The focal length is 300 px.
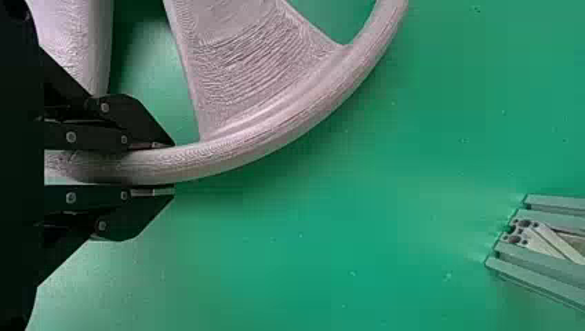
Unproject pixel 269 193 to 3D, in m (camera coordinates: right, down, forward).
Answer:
(-0.015, 0.016, 0.183)

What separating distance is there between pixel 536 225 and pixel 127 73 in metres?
0.273

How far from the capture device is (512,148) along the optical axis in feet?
0.688

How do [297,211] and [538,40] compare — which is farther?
[538,40]

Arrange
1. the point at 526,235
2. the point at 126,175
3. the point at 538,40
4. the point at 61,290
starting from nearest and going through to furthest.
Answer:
the point at 126,175 < the point at 61,290 < the point at 526,235 < the point at 538,40

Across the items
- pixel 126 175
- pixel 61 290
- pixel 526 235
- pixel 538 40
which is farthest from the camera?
pixel 538 40

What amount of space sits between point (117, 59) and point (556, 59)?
30.0cm

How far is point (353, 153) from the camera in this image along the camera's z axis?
7.53 inches

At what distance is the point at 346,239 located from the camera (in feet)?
0.625

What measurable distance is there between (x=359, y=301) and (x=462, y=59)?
178 millimetres

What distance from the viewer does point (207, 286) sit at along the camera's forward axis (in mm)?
177

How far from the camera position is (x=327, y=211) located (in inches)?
7.42

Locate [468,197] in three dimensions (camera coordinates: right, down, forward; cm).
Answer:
(12.0, 2.0, 20.4)

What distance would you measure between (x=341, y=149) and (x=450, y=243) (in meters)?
0.100

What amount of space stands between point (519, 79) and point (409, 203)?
4.82 inches

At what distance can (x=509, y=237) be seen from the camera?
202 mm

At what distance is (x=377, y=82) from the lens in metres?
0.194

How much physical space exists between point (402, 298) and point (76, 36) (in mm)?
241

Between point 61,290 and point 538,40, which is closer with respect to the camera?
point 61,290

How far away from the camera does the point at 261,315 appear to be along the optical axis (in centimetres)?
18.2

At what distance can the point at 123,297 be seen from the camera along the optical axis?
6.66 inches

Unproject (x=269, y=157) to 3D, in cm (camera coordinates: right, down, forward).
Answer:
(-1.5, -0.6, 18.3)

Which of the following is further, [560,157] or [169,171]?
[560,157]
